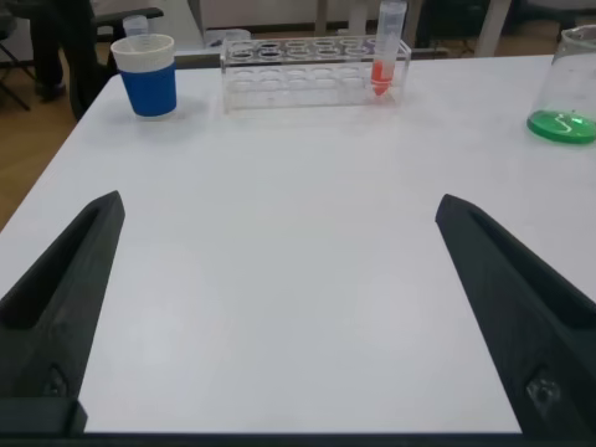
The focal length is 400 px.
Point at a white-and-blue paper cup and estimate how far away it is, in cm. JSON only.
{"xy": [144, 54], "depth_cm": 46.5}
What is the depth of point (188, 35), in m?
2.04
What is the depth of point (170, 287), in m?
0.32
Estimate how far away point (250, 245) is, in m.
0.35
